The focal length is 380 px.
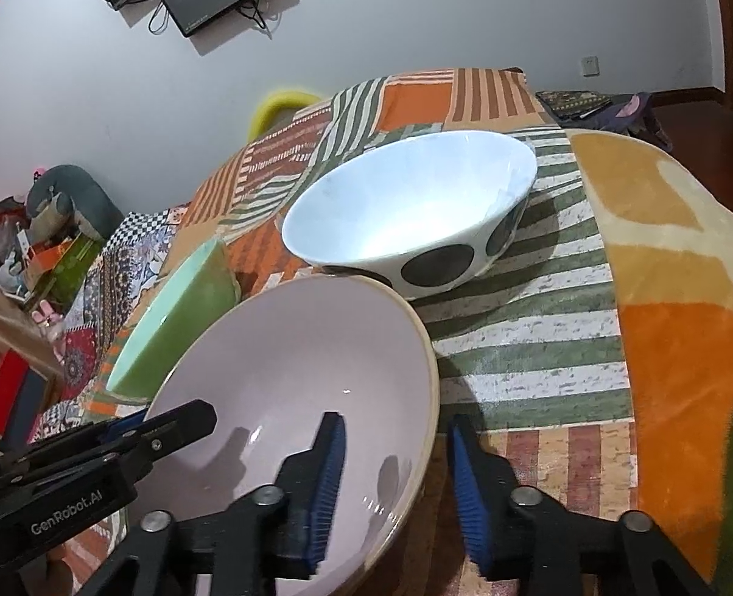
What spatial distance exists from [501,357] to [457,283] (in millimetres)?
43

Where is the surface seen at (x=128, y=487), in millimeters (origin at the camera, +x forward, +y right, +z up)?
(98, -84, -62)

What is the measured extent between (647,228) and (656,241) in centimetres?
1.1

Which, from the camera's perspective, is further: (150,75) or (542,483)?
(150,75)

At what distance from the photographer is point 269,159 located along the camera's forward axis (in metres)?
0.65

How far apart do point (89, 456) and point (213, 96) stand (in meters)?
1.51

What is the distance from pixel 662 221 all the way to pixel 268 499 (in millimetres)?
229

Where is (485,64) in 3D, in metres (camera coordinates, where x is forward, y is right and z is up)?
(1.224, 0.443, 0.932)

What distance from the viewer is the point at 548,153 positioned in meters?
0.23

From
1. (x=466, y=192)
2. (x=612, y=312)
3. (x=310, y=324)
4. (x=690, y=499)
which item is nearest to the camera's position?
(x=690, y=499)

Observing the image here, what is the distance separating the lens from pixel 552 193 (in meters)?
0.21

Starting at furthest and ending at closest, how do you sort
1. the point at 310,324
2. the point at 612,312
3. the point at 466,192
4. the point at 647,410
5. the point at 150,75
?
the point at 150,75
the point at 466,192
the point at 310,324
the point at 612,312
the point at 647,410

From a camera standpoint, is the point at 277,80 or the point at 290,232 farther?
the point at 277,80

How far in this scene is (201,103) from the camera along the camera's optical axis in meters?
1.25

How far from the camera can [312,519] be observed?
0.227ft

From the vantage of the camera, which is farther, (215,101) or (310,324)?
(215,101)

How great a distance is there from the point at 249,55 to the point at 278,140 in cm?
83.2

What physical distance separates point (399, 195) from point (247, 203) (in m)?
0.36

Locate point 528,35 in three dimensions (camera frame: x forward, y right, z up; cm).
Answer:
(111.8, 60.3, 106.2)

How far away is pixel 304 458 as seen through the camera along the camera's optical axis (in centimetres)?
9.1

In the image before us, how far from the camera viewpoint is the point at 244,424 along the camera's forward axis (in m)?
0.18

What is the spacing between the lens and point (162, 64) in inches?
43.50

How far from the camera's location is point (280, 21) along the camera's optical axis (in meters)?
1.07
